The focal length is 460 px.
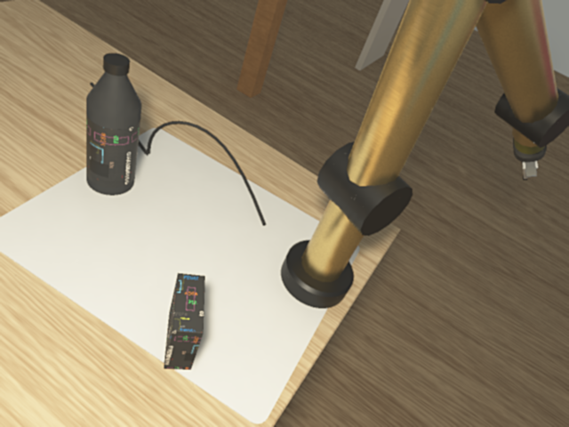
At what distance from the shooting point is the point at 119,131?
575mm

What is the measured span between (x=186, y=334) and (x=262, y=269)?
199 mm

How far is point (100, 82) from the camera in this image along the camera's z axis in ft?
1.81

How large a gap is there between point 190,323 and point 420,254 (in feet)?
4.84

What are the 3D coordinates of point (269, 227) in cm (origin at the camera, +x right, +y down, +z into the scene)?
(-2.2, 2.1, 69.5)

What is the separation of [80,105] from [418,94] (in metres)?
0.59

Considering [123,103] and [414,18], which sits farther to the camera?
[123,103]

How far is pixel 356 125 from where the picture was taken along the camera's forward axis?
92.83 inches

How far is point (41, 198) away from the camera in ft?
1.99

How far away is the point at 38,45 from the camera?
859 mm

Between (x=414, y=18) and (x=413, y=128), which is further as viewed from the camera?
(x=413, y=128)

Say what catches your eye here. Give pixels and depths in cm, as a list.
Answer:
- bottle (112,129): 57.0 cm
- box (185,322): 45.2 cm

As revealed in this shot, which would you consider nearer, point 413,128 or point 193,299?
point 413,128

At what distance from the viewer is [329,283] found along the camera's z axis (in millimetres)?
603

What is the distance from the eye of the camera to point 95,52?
89.8 cm

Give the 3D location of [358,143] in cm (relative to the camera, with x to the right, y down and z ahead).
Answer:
(7.6, -7.2, 47.2)

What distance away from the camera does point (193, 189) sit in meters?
0.70

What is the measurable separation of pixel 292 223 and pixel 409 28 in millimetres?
390
